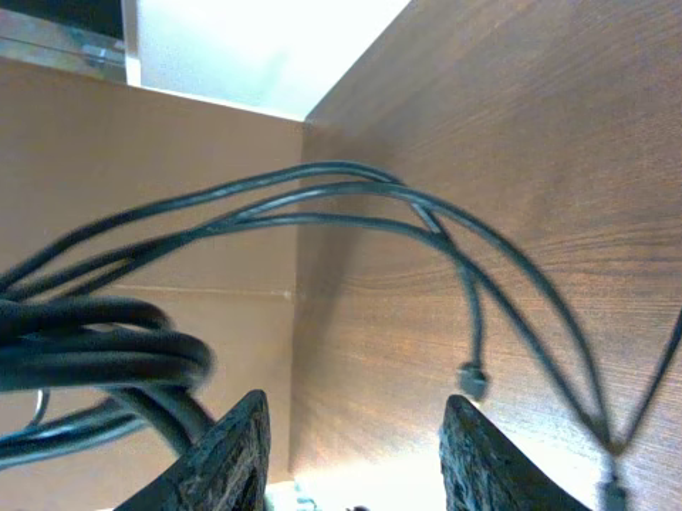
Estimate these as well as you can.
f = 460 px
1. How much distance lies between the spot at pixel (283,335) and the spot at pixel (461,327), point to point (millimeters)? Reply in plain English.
A string stretched from the spot at pixel (283,335) to the spot at pixel (461,327) would measure 607 mm.
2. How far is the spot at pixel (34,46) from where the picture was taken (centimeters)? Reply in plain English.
Measured from the camera, the spot at pixel (34,46) is 159.0 cm away.
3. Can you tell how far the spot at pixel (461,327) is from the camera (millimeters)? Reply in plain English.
The camera sees the spot at pixel (461,327) at a depth of 499 mm.
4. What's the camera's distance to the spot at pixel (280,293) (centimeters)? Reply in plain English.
The z-distance from the camera to the spot at pixel (280,293) is 104.2 cm.
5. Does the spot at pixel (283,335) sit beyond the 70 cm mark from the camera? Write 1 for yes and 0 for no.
1
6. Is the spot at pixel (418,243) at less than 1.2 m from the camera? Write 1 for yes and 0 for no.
1
